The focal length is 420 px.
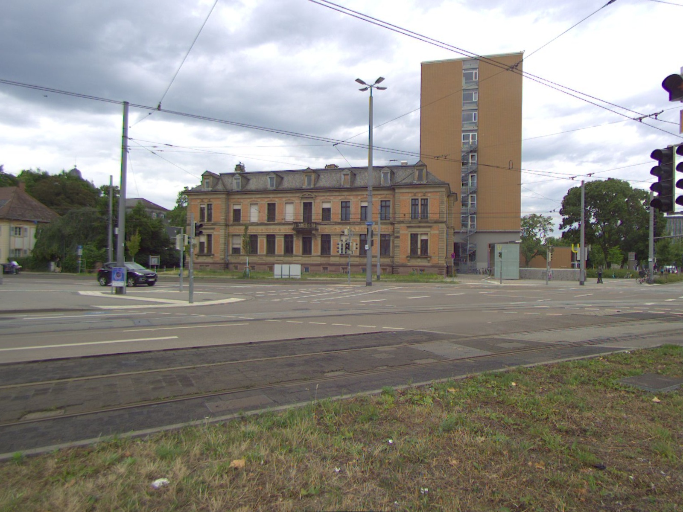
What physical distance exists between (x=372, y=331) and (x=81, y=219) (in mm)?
63783

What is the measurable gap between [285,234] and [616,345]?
5279 cm

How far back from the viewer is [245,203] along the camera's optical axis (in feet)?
191

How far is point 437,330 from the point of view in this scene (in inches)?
370

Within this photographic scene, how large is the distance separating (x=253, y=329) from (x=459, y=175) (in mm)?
70651

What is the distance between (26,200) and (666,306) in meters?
81.7

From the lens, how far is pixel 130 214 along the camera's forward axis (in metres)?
61.6

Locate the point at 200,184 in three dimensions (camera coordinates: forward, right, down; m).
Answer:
(59.28, -19.61, -9.48)

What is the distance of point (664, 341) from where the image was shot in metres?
7.52

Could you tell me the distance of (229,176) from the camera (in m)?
61.4

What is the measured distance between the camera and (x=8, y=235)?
62793 millimetres

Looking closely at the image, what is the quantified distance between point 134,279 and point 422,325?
2492 centimetres

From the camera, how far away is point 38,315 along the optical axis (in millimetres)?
11890

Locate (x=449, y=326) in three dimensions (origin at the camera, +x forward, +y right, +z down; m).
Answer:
(9.84, 2.56, 1.59)

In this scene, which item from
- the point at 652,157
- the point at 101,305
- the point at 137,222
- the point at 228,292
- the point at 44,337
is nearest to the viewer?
the point at 652,157

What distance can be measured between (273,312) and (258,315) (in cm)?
65

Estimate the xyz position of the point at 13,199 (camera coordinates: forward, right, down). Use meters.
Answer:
(65.95, -50.02, -8.30)

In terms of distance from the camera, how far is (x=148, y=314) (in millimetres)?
11965

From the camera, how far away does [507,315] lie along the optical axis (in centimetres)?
1235

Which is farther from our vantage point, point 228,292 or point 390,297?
point 228,292

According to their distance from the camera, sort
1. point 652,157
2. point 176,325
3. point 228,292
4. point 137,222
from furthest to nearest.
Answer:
point 137,222 → point 228,292 → point 176,325 → point 652,157

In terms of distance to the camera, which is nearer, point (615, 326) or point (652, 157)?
point (652, 157)
